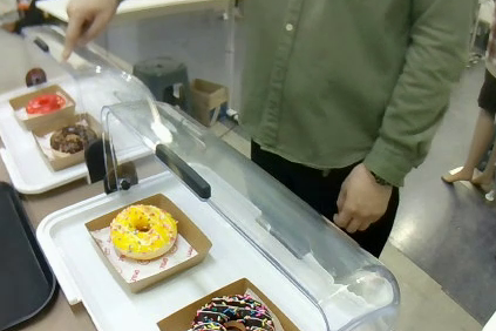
Q1. Let me know the depth of the shallow square brown cardboard holder at pixel x=190, y=231. Answer in mm. Tell me briefly.
A1. Close to 594 millimeters.

Q2. What's the depth of the yellow donut in this frame, in mm? Tell me briefly.
A2. Roughly 594 millimeters.

Q3. I'd like to know the width of the yellow donut. Answer in mm. Answer in a sentence.
A3. It measures about 91 millimeters.

